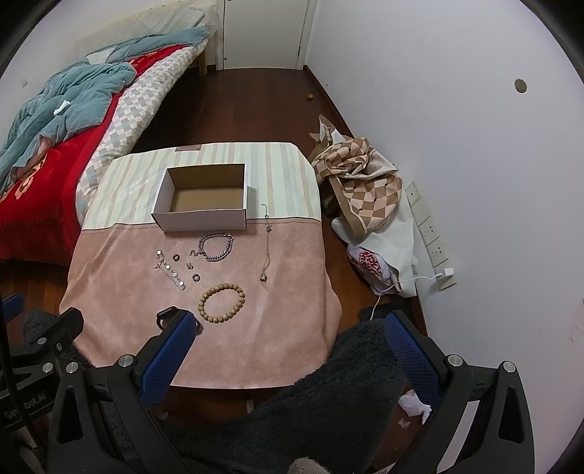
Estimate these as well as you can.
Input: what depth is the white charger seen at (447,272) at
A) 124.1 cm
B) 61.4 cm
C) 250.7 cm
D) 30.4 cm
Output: B
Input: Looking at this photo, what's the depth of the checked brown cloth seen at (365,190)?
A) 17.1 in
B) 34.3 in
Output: B
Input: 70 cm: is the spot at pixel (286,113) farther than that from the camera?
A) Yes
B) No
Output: A
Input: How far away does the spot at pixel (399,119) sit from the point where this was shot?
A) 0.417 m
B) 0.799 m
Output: B
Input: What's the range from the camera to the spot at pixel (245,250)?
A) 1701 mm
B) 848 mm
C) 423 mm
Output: C
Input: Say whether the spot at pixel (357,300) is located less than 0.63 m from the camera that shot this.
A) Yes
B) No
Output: B
